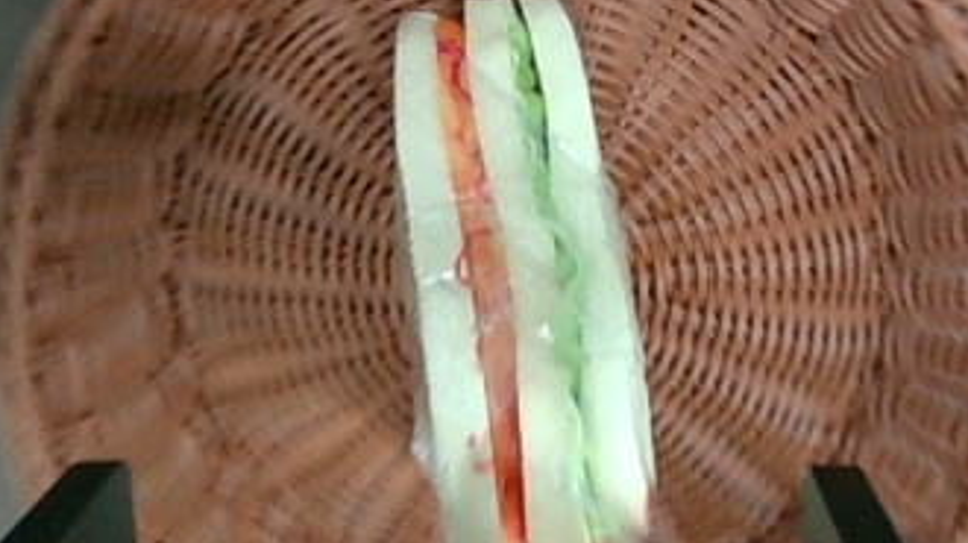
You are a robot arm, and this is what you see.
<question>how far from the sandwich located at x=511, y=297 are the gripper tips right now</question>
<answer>around 97 mm</answer>
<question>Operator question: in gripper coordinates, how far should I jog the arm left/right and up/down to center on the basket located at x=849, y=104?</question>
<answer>98 mm right, then 27 mm up</answer>
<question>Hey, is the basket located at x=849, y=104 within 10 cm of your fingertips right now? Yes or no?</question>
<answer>no</answer>
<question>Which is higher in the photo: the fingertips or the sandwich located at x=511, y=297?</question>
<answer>the sandwich located at x=511, y=297</answer>
